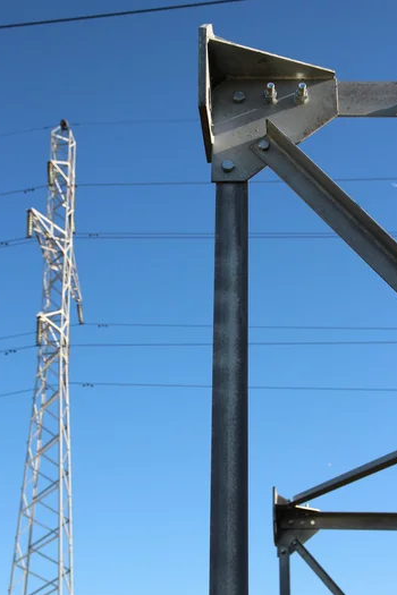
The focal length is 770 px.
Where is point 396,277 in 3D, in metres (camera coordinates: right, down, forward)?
(0.75, -0.08, 2.92)

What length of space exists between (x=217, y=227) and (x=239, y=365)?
60 centimetres

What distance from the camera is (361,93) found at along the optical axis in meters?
3.57

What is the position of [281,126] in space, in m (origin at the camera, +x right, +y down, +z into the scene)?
(0.36, -0.74, 3.35)

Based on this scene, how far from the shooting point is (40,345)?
17.3 metres

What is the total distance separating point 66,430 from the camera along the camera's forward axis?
661 inches

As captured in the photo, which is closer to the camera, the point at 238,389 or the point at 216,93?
the point at 238,389

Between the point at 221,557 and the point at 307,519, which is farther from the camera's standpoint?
the point at 307,519

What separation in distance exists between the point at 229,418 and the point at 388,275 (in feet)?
2.70

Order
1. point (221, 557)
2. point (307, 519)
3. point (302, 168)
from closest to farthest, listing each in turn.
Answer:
point (221, 557), point (302, 168), point (307, 519)

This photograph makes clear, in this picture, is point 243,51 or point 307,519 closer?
point 243,51

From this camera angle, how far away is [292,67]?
3441 millimetres

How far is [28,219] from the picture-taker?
18207 mm

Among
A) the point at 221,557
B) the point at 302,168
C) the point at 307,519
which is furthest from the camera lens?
the point at 307,519

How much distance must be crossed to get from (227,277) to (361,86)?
4.19 feet

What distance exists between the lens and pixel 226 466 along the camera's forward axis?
2.67 m

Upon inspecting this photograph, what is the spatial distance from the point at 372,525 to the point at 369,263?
11.2ft

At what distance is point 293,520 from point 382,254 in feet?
11.3

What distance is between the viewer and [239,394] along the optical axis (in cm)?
277

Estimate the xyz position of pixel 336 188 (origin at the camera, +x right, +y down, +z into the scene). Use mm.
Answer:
(547, -432, 3056)

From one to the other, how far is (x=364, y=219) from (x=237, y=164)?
0.58 meters

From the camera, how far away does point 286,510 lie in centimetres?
591

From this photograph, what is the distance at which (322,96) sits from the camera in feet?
11.4
